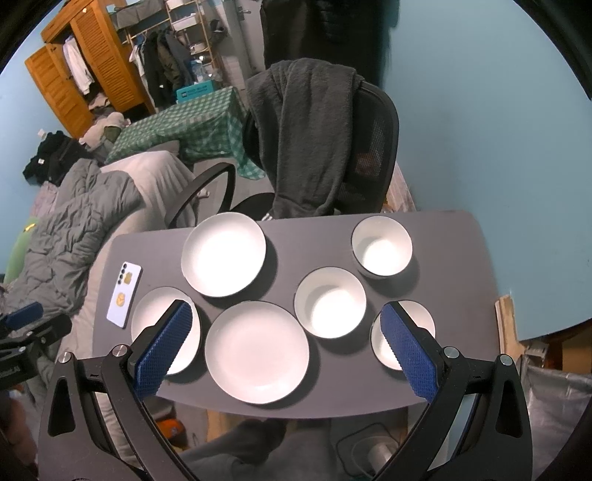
<question>Relative to the camera, is the surface at column 350, row 389 farther off than the surface at column 247, row 68? Return JSON.</question>
<answer>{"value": false}</answer>
<question>How far is the surface at column 310, row 273 from where the picture was taken? (in inches) Return JSON.</question>
<answer>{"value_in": 13.7}</answer>
<question>Is the surface at column 258, row 91 at a shallower depth than the surface at column 246, row 171? Return JSON.</question>
<answer>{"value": true}</answer>
<question>In this picture, how far from the camera is the surface at column 241, row 153? (in inches) Return JSON.</question>
<answer>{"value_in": 56.3}</answer>
<question>How far is the surface at column 390, row 174 from me, looking through this camera? (in inches) Return JSON.</question>
<answer>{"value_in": 16.3}</answer>
<question>Checking: how far is the surface at column 247, row 68 from the surface at column 241, row 153? (in inches) Return JSON.</question>
<answer>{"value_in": 58.2}</answer>
<question>How far is the surface at column 258, row 91 from the surface at column 310, row 273? (in inches) Return JSON.</question>
<answer>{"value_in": 17.6}</answer>
<question>Not the pixel distance, the real one: how far is the surface at column 390, row 174 from the surface at column 246, row 171? (in inches) Return JSON.</question>
<answer>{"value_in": 47.0}</answer>
